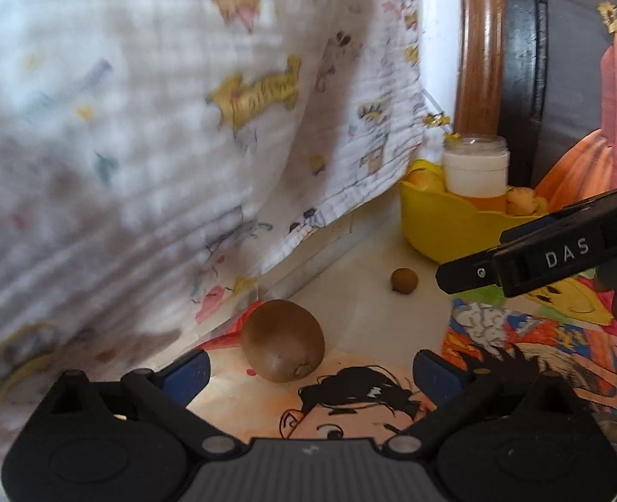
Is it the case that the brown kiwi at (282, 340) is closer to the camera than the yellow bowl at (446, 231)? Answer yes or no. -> Yes
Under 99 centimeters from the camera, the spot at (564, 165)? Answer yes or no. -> Yes
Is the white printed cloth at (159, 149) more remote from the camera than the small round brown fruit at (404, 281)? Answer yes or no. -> No
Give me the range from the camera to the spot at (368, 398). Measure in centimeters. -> 20.3 centimeters
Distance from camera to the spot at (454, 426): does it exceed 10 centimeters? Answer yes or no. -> No
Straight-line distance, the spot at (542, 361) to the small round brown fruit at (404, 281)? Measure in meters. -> 0.167 meters
